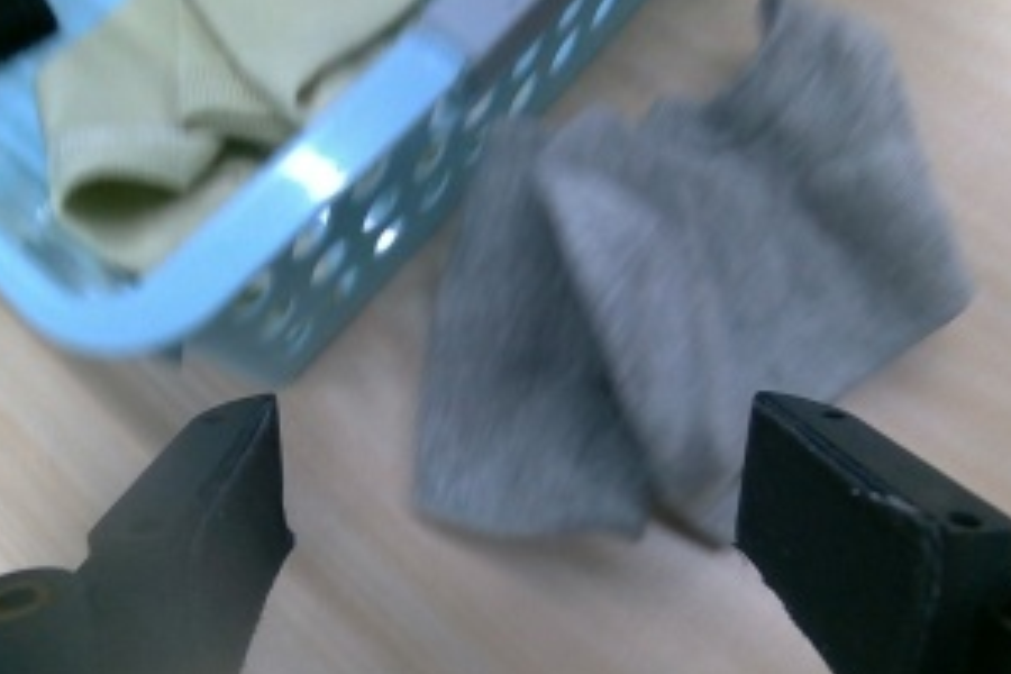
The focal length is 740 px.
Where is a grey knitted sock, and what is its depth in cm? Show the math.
Position in the image: (530, 470)
Endpoints: (532, 126), (532, 534)
Size in the image = 534 − 126 = 408 px
True size ≈ 9.7 cm
Distance = focal length × true size / size in the image = 740 × 9.7 / 408 = 17.6 cm
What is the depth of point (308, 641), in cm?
17.0
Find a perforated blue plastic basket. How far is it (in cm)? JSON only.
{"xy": [331, 197], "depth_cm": 9.9}
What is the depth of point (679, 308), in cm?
16.4
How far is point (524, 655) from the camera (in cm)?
16.5
